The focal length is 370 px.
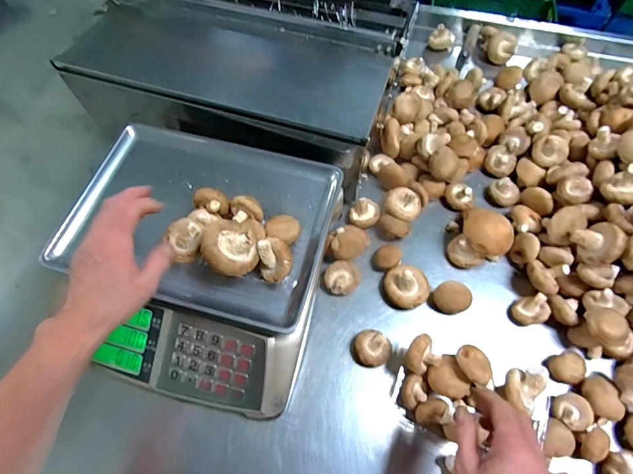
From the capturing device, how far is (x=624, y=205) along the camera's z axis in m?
0.52

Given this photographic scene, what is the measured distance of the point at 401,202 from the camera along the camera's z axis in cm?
57.1

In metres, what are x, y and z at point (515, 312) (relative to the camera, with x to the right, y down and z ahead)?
(0.288, 0.109, 0.535)

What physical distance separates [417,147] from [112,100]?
0.55 meters

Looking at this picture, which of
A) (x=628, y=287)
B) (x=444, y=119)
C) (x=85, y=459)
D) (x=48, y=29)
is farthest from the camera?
(x=48, y=29)

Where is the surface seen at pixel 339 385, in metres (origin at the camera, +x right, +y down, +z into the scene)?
(0.031, 0.201, 0.499)

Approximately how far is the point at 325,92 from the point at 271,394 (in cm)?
41.3

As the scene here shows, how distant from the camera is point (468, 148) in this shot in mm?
603

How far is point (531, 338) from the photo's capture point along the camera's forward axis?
54.0cm

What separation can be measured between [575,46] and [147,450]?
1103 millimetres

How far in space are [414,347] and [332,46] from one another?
44.9 cm

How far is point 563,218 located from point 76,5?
4.334 ft

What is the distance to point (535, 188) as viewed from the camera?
0.60 m

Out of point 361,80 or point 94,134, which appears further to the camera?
point 94,134

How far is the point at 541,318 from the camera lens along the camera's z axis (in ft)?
1.69

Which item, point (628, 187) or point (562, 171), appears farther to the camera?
point (562, 171)

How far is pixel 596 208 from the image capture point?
1.785ft

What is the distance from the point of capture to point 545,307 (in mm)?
518

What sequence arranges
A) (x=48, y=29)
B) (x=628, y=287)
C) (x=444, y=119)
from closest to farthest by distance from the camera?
(x=628, y=287), (x=444, y=119), (x=48, y=29)

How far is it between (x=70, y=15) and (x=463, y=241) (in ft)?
4.06

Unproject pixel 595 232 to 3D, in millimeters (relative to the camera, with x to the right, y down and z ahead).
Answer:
(380, -6, 504)

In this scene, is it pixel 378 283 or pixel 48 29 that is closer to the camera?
pixel 378 283

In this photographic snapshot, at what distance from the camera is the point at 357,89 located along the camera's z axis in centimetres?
52.7
